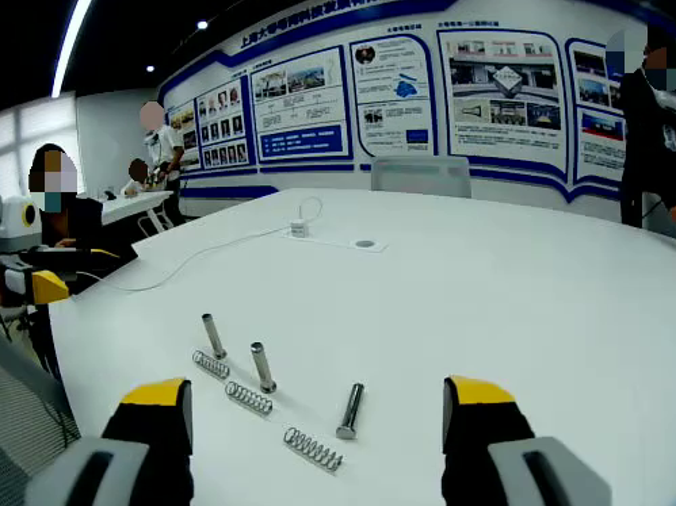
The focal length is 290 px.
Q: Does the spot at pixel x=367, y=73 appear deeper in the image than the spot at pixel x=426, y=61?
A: Yes.
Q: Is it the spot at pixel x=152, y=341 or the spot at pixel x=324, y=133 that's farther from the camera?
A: The spot at pixel x=324, y=133.
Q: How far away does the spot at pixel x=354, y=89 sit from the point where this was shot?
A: Approx. 2.15 metres.
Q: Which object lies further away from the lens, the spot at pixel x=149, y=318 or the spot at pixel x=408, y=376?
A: The spot at pixel x=149, y=318.
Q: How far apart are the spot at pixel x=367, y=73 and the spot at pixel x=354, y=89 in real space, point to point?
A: Approx. 0.19 metres.
